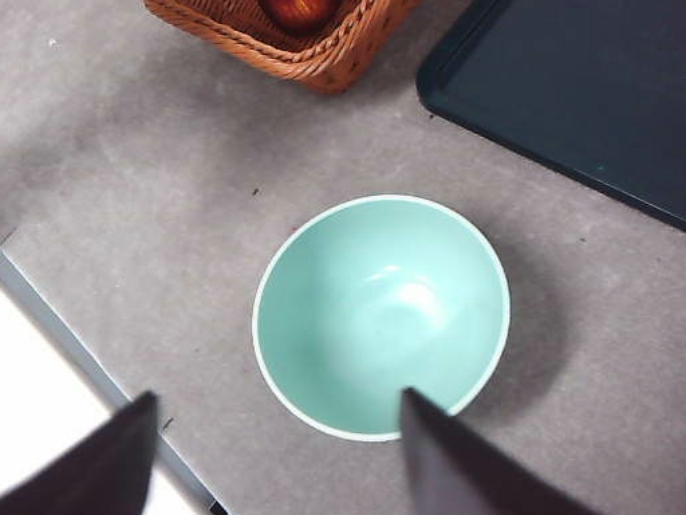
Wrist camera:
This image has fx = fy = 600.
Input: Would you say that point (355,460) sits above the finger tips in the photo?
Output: no
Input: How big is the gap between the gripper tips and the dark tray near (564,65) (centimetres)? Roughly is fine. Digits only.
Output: 32
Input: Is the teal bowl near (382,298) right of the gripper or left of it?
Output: right
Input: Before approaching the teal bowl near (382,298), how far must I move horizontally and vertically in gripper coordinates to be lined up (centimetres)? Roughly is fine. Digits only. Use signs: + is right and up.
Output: 6, -7
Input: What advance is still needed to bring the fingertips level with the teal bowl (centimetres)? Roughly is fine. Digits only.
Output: 20
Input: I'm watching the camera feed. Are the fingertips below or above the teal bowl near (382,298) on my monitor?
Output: below
